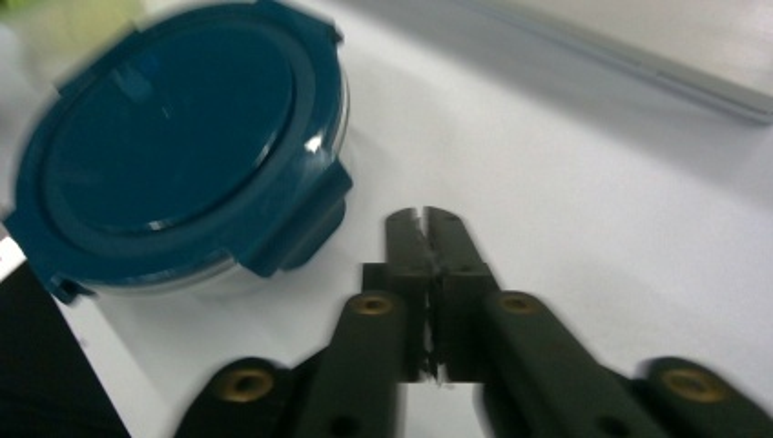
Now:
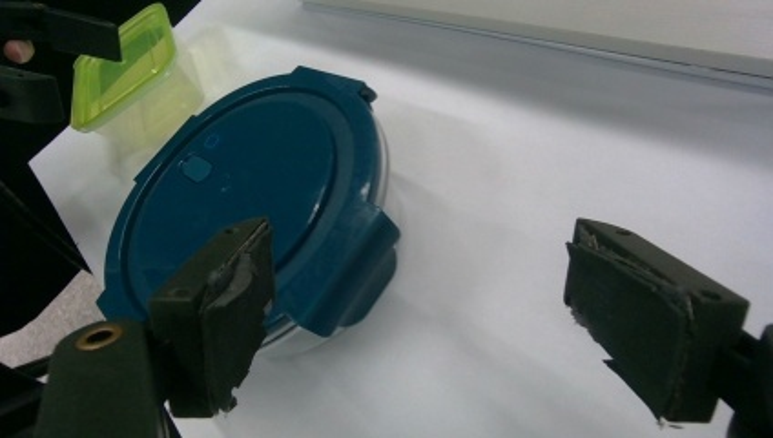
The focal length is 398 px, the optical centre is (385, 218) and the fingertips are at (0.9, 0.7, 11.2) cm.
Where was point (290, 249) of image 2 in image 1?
[235, 186]
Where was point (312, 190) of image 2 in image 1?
[265, 129]
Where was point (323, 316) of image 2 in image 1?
[265, 257]
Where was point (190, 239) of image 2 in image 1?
[123, 162]
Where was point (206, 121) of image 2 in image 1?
[154, 38]
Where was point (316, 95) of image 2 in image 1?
[281, 30]
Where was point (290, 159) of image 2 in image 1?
[245, 93]
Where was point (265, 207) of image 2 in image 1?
[210, 138]
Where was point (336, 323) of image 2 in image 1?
[277, 266]
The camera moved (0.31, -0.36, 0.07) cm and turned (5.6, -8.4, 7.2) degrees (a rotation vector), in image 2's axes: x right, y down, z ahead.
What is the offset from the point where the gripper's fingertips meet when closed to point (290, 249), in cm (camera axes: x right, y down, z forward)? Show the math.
Match in image 1: (235, 186)
Lens distortion: small
Corrected for the turn = (235, 186) rotated by (-5.6, 8.4, -7.2) degrees = (298, 240)
Shift in y = 240 - 249 = -9 px, too small to triangulate
Depth by eye ~ 15.0 cm
Right of the camera = (x - centre x) * depth / focal length = (290 - 385) * 15.0 / 398 = -3.6 cm
Down from the camera = (y - centre y) * depth / focal length = (249 - 218) * 15.0 / 398 = 1.2 cm
Offset = (right, down, depth) - fingertips = (-3.6, 1.2, 15.0) - (0.9, 0.7, 11.2) = (-4.5, 0.5, 3.8) cm
Between the fingers? no
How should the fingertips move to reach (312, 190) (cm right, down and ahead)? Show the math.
Match in image 1: (265, 129)
Lens distortion: small
Corrected for the turn = (265, 129) rotated by (-5.6, 8.4, -7.2) degrees = (320, 183)
Shift in x = 320 - 312 = 8 px, too small to triangulate
Depth by eye ~ 15.9 cm
Right of the camera = (x - centre x) * depth / focal length = (312 - 385) * 15.9 / 398 = -2.9 cm
Down from the camera = (y - centre y) * depth / focal length = (190 - 218) * 15.9 / 398 = -1.1 cm
Offset = (right, down, depth) - fingertips = (-2.9, -1.1, 15.9) - (0.9, 0.7, 11.2) = (-3.8, -1.8, 4.7) cm
Between the fingers? no
